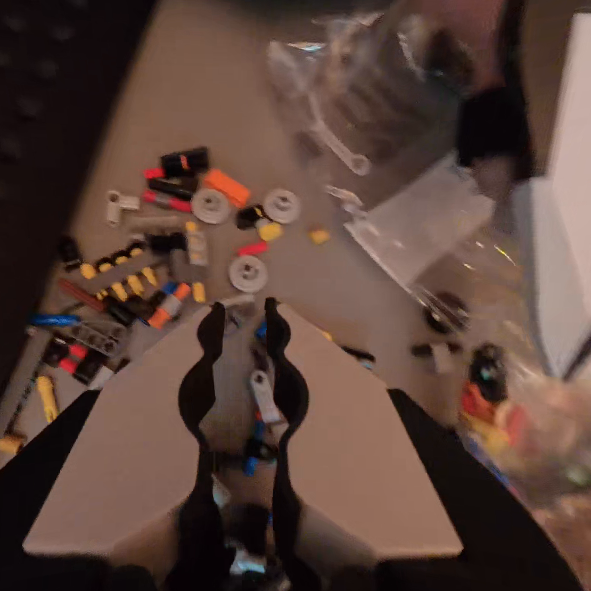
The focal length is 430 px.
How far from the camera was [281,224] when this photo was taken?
9.06 inches

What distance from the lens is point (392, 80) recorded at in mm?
273

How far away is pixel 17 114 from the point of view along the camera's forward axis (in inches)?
7.57

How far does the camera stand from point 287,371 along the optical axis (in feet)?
0.329

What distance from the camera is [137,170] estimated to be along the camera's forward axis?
0.222m

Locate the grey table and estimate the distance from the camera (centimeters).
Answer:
(210, 68), 25.2 centimeters

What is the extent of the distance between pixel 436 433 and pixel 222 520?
0.423 ft

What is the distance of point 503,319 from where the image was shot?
23.3 centimetres

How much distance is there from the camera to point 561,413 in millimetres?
207

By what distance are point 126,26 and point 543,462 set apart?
0.292 meters

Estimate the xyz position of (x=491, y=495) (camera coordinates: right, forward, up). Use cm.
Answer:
(3.2, 7.2, -3.4)

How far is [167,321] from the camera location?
0.199 meters

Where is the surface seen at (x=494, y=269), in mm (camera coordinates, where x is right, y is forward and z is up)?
(102, 244, 11)

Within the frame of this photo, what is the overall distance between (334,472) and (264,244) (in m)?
0.158
